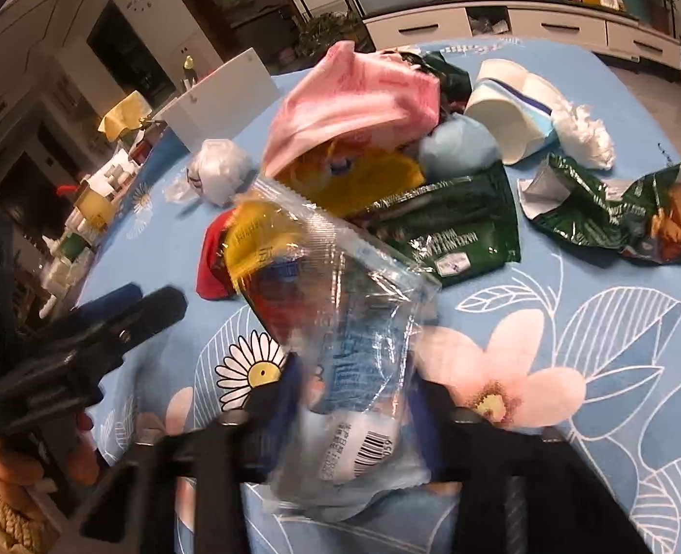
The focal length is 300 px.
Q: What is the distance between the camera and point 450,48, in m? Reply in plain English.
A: Along the camera's viewing axis, point 450,48 is 0.350 metres out.
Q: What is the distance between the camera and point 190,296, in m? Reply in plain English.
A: Along the camera's viewing axis, point 190,296 is 0.232 metres out.
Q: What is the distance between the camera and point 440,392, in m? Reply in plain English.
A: Along the camera's viewing axis, point 440,392 is 0.091 metres out.
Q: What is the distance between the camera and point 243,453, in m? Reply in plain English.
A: Along the camera's viewing axis, point 243,453 is 0.069 metres out.
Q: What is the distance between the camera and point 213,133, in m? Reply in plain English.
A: Along the camera's viewing axis, point 213,133 is 0.411 metres out.
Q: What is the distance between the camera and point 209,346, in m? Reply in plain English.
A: Along the camera's viewing axis, point 209,346 is 0.192 metres out.
